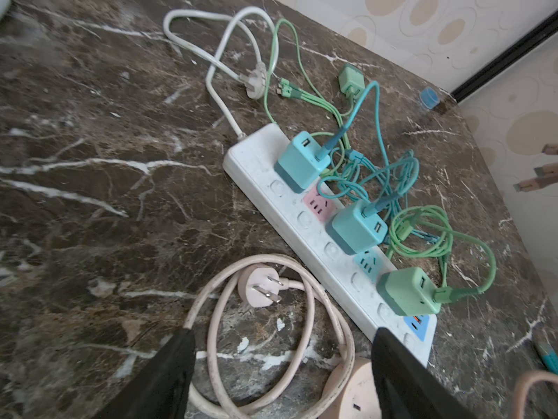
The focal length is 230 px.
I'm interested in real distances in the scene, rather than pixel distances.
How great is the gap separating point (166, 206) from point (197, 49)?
0.178 metres

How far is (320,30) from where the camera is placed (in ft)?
1.548

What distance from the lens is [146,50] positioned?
26.9 centimetres

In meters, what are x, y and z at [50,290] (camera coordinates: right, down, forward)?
(-0.158, 0.052, 0.164)

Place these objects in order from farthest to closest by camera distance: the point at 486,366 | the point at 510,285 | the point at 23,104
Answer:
the point at 510,285, the point at 486,366, the point at 23,104

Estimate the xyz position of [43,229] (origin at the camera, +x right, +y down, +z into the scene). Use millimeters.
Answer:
(-172, 14, 174)

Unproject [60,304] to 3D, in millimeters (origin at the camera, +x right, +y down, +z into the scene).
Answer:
(-150, 61, 164)

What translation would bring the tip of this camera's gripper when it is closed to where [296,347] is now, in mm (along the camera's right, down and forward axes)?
(17, 73, 130)

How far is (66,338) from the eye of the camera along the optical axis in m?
0.159

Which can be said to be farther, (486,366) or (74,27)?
(486,366)

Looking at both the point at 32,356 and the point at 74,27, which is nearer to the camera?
the point at 32,356

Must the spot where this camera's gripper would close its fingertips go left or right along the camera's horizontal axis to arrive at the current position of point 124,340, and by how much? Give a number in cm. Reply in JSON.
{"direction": "left", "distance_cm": 11.2}

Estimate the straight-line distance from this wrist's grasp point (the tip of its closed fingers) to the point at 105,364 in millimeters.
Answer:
147

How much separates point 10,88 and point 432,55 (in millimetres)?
824

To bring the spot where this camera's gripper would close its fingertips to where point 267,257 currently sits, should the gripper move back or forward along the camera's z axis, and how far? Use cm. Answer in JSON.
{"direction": "forward", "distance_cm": 12.8}

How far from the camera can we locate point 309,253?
24.0cm

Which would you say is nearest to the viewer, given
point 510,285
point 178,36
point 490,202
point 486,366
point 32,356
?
point 32,356

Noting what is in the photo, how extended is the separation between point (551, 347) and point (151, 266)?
0.655m

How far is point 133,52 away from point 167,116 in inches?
3.19

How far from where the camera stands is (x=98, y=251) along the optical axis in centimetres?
18.3

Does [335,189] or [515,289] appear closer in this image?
[335,189]

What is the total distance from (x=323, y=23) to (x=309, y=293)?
0.555 metres

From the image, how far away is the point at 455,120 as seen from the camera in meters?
0.634

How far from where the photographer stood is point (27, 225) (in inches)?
6.73

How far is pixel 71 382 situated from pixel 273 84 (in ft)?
1.185

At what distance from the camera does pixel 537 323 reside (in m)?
0.444

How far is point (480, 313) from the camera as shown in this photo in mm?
376
